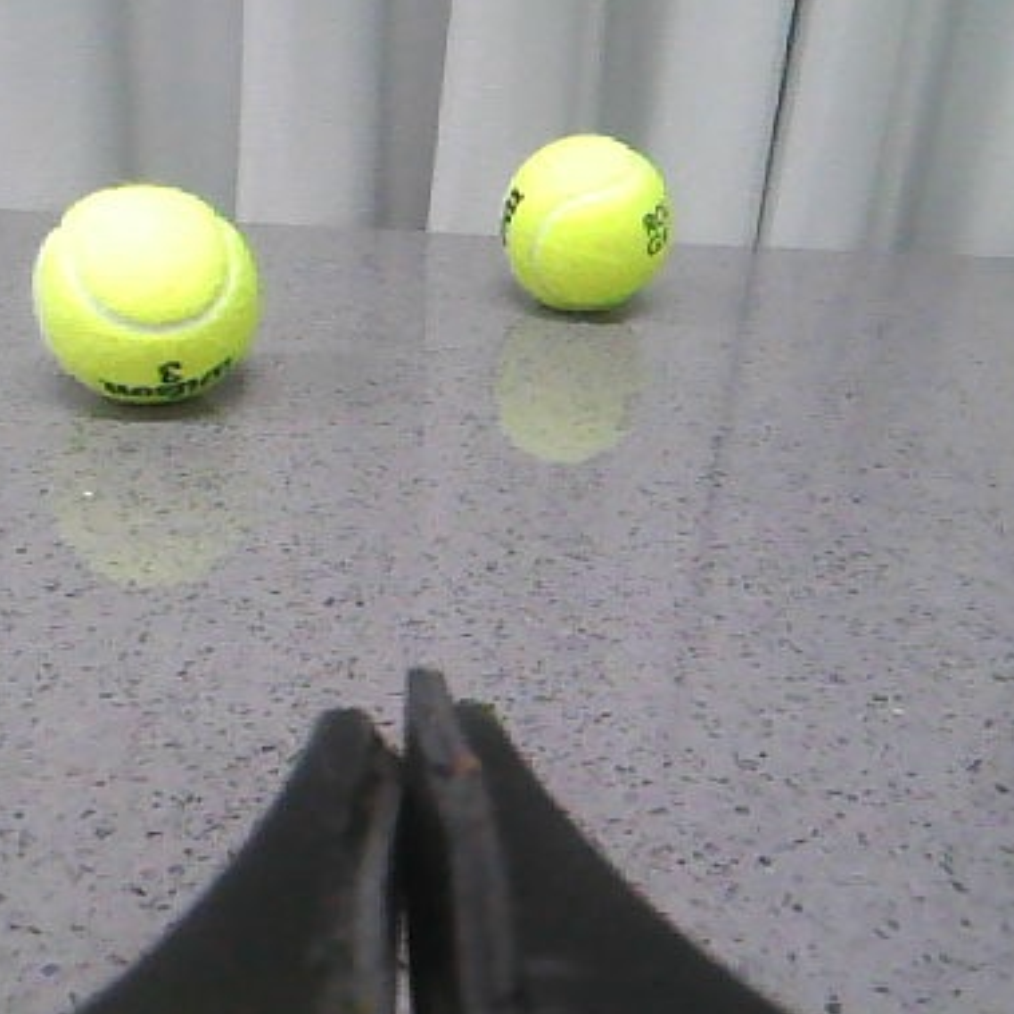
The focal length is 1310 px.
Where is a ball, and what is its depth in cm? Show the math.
Position in the image: (143, 274)
Edge pixels: (33, 294), (258, 294)
Size in the image = 258 − 33 = 225 px
Actual size ≈ 6.6 cm
Depth = focal length × actual size ÷ size in the image = 1310 × 6.6 ÷ 225 = 38.4 cm
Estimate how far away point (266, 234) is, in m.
0.623
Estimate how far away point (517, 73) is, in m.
0.616
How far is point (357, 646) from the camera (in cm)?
28.8
